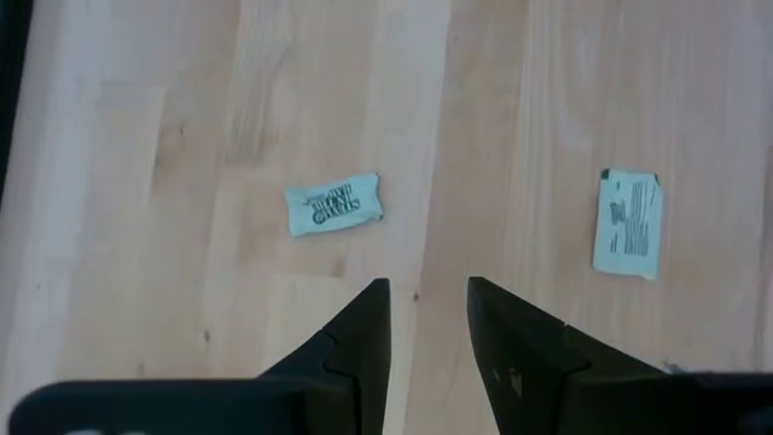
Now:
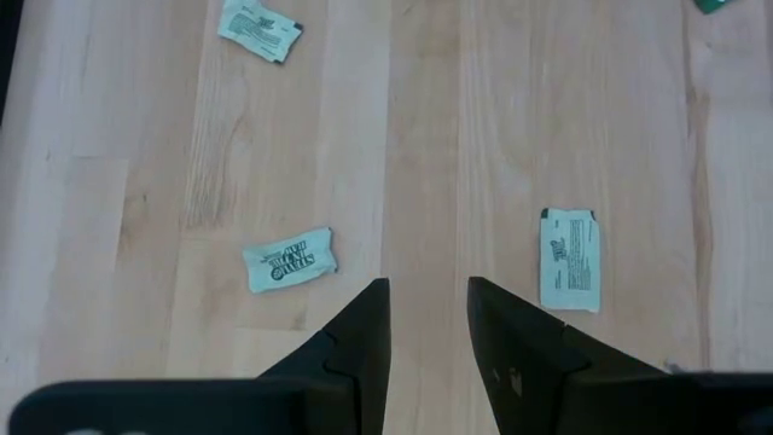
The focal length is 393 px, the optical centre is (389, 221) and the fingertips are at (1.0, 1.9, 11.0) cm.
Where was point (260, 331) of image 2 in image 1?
[299, 277]
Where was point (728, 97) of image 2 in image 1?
out of view
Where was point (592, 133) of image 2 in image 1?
[665, 91]
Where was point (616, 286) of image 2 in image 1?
[675, 254]
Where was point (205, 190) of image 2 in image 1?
[246, 126]
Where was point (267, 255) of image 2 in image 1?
[310, 197]
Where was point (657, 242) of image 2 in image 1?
[723, 212]
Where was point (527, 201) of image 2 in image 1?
[588, 158]
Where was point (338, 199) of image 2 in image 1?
[388, 144]
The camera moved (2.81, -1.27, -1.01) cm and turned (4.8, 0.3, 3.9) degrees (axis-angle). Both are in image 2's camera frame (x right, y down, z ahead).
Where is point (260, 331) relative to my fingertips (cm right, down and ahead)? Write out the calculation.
In image 1: (299, 277)
Lens distortion: small
Corrected for the turn = (299, 277) rotated by (-4.8, -0.3, -3.9) degrees = (301, 317)
Shift in x = 301 − 260 = 41 px
Pixels from centre = 301 − 389 = -88 px
Depth = (focal length × move right − pixels from centre × move ahead) ÷ shift = (393 × 2.81 − (-88) × (-1.01)) ÷ 41 = (1104.33 − 88.88) ÷ 41 = 1015.45 ÷ 41 = 24.8 cm
Right of the camera = (x − centre x) × depth ÷ focal length = (260 − 389) × 24.8 ÷ 393 = -8.1 cm
Down from the camera = (y − centre y) × depth ÷ focal length = (331 − 221) × 24.8 ÷ 393 = 6.9 cm
From the fingertips = (right, down, depth) − fingertips = (-8.1, 6.9, 24.8) − (1.0, 1.9, 11.0) = (-9.1, 5.0, 13.8) cm
Is that point where the fingertips would close? no
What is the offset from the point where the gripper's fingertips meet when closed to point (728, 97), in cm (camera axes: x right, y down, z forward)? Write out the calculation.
In image 1: out of view, so can't triangulate
Estimated depth ≈ 23.3 cm
Right of the camera ≈ 20.5 cm
Down from the camera ≈ -7.5 cm
From the fingertips = (right, down, depth) − fingertips = (20.5, -7.5, 23.3) − (1.0, 1.9, 11.0) = (19.5, -9.4, 12.3) cm
Is that point where the fingertips would close? no
